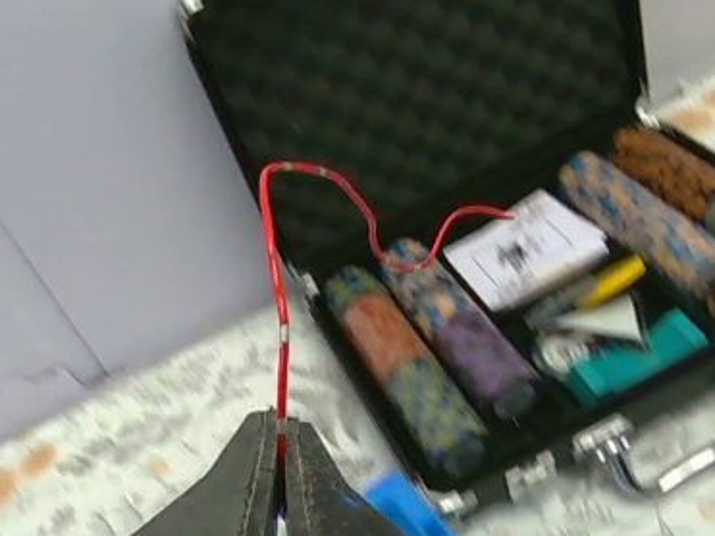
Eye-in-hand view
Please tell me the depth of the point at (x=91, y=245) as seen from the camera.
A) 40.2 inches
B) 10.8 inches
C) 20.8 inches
C) 20.8 inches
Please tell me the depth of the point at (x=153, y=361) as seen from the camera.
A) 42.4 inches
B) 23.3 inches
B) 23.3 inches
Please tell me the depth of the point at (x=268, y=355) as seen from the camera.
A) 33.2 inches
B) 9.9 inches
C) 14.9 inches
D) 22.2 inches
D) 22.2 inches
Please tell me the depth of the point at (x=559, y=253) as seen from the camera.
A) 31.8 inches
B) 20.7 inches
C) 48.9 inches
B) 20.7 inches
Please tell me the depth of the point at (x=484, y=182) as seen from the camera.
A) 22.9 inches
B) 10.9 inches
A) 22.9 inches
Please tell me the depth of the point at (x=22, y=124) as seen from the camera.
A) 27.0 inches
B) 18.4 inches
B) 18.4 inches
